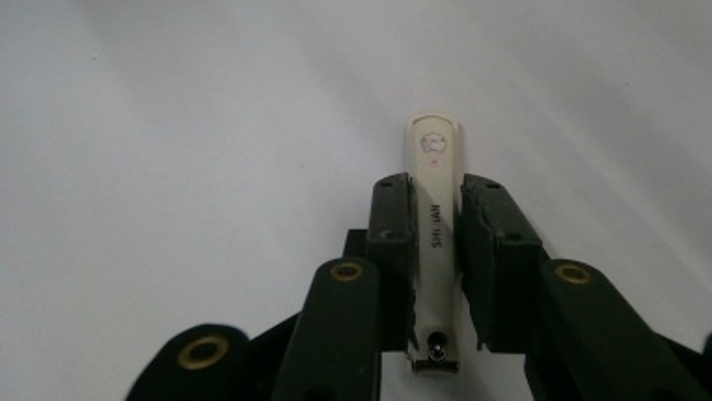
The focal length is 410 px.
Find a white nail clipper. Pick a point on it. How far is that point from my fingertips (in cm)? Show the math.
Where the fingertips would meet: at (426, 200), depth ≈ 11.2 cm
White nail clipper: at (431, 129), depth ≈ 9.7 cm
Ahead = object depth - fingertip depth = 9.7 - 11.2 = -1.5 cm
Right of the fingertips ≈ 0.0 cm
Down from the fingertips ≈ -1.8 cm
Total distance = sqrt(ahead^2 + right^2 + down^2) = sqrt((-1.5)^2 + 0.0^2 + (-1.8)^2) = 2.3 cm
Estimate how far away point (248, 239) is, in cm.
11.8
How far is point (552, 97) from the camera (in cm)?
13.2
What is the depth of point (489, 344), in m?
0.075
